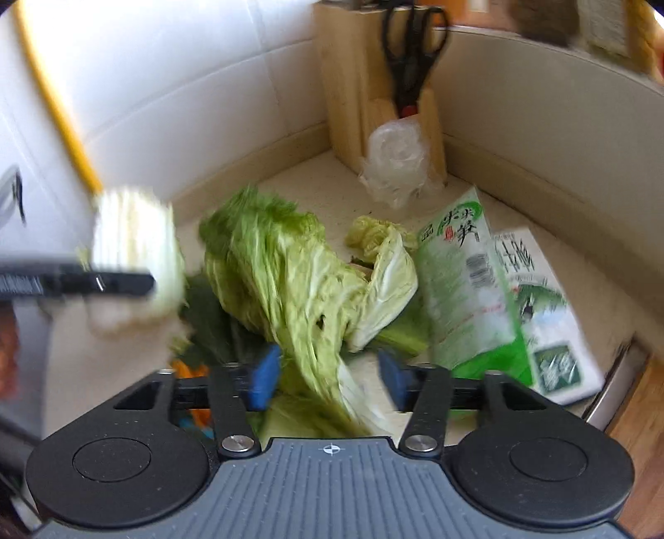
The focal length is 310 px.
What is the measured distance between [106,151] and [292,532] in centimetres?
38.8

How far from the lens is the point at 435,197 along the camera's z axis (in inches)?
11.83

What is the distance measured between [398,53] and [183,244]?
0.301 m

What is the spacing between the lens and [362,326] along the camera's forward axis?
0.178 m

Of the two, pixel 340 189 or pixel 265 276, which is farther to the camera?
pixel 340 189

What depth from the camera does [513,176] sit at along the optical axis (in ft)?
0.843

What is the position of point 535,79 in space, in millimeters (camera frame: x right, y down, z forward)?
(177, -174, 182)

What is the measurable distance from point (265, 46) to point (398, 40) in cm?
19.3

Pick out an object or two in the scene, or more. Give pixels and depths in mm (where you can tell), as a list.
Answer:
- green packet (465,286): 183 mm
- limp green cabbage leaf (286,282)
- white carton (544,315)

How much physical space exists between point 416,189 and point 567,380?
18.7cm

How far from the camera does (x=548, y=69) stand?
0.540ft

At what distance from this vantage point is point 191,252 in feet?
1.053

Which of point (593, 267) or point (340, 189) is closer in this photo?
point (593, 267)

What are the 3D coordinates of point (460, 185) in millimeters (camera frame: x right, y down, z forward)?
(141, -104, 310)

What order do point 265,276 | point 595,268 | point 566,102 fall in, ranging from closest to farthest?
point 265,276 → point 566,102 → point 595,268

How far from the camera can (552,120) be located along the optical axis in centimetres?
19.2

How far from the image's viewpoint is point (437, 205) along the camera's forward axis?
0.961 feet

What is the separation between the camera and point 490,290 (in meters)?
0.167
